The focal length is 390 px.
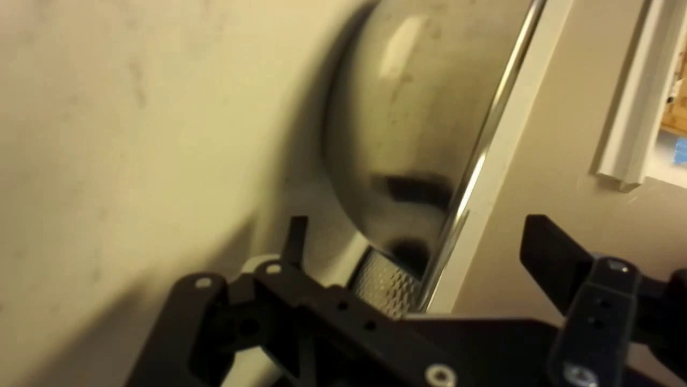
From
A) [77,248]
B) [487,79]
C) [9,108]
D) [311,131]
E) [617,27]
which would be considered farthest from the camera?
[617,27]

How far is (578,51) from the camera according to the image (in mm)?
609

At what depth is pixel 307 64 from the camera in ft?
0.52

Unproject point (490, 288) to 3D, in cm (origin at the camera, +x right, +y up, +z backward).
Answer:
(22.4, -14.7, -61.0)

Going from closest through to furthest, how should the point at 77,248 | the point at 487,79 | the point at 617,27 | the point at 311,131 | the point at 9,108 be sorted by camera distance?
the point at 9,108 → the point at 77,248 → the point at 487,79 → the point at 311,131 → the point at 617,27

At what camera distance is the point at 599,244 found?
1.877 ft

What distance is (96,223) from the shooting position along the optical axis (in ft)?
0.32

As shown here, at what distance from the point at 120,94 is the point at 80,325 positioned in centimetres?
6.2

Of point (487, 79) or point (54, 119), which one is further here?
point (487, 79)

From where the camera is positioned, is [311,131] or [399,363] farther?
[311,131]

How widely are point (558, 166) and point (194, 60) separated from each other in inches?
24.27

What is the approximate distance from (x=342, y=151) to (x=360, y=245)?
20.3cm

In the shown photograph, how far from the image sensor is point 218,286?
0.10 m

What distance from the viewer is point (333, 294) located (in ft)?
0.31

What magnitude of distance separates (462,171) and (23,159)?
11.5cm

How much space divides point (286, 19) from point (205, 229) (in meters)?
0.08

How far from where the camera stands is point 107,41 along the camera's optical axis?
0.272 ft

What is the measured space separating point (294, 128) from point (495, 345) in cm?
11.5

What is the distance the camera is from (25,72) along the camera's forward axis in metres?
0.07

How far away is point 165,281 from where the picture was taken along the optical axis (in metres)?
0.13

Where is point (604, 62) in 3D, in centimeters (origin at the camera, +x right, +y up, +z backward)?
(39.0, 19.8, -59.5)

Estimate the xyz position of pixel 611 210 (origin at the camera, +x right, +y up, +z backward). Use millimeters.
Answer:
(385, -24, -571)

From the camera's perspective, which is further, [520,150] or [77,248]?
[520,150]
